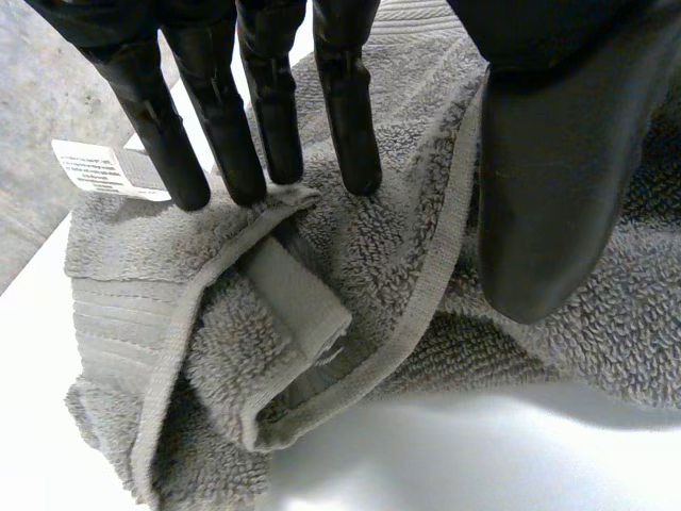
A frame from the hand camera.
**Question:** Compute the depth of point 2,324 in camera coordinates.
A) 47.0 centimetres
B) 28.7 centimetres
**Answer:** A)

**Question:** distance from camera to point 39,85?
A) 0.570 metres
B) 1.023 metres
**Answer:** A)

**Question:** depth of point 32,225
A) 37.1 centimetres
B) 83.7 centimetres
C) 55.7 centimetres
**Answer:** C)

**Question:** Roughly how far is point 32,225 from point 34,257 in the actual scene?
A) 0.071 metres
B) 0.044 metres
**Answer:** B)

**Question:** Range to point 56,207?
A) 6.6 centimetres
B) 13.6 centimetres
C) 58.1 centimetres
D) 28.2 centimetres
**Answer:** C)

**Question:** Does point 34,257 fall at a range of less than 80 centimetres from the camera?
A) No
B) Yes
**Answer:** B)

